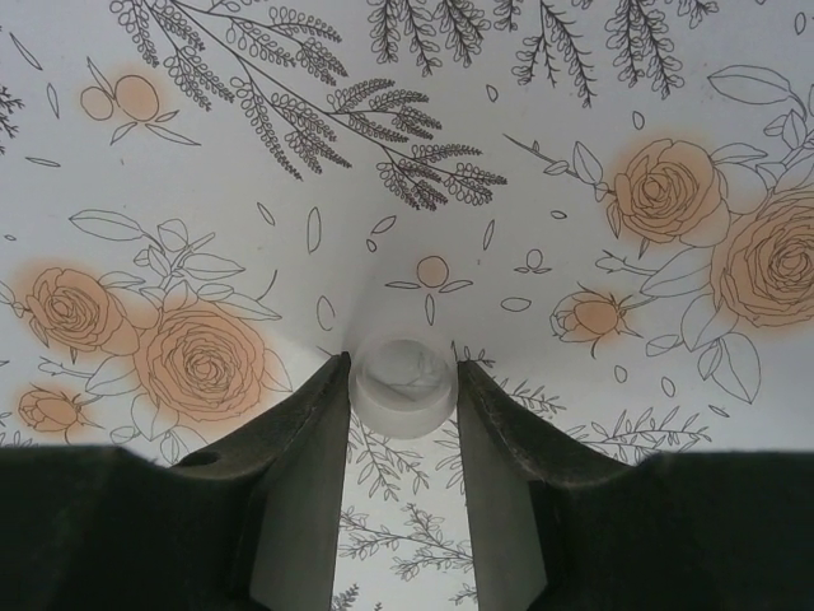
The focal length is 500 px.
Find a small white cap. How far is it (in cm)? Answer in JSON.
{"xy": [402, 374], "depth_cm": 15.3}
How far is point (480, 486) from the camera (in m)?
0.101
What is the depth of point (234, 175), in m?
0.134
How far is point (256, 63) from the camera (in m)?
0.125
